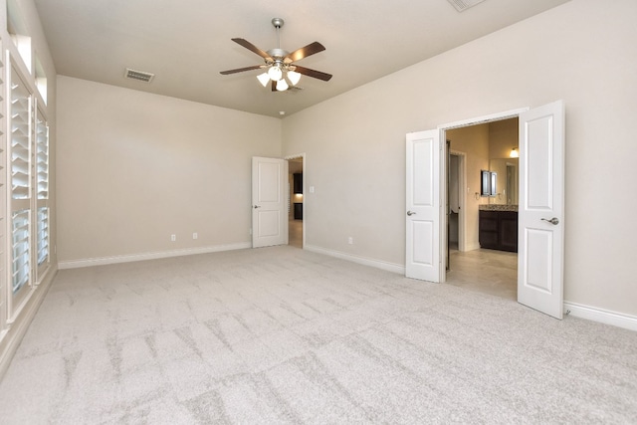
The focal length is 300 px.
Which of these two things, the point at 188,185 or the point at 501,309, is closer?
the point at 501,309

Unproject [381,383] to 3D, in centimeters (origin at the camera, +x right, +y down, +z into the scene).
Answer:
(38, 102, 177)

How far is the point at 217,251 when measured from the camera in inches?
239

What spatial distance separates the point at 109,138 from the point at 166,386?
15.5 ft

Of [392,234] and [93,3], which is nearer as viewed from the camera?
[93,3]

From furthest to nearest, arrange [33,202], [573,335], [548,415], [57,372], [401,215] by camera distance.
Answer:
[401,215]
[33,202]
[573,335]
[57,372]
[548,415]

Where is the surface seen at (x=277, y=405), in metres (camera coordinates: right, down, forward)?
(-0.22, 1.03, 1.58)

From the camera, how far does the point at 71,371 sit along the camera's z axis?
74.8 inches

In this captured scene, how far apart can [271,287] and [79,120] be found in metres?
4.13

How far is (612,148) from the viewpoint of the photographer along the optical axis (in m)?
2.63

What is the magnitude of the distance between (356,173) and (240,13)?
289 cm

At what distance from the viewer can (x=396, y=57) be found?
12.9 ft

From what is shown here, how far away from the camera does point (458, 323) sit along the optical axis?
2617 millimetres

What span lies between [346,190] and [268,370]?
377cm

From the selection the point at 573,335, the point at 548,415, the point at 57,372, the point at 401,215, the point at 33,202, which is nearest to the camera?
the point at 548,415

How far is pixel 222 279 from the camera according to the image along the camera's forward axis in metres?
4.03

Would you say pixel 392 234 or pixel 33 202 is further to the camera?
pixel 392 234

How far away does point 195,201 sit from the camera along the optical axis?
5855 millimetres

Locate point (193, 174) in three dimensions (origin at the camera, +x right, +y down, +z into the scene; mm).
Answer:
(-2455, -743, 5820)

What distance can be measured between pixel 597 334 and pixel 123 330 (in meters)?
3.91

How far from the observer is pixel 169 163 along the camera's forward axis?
5.54m

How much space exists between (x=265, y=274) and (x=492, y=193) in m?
5.29

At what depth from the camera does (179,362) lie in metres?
2.00
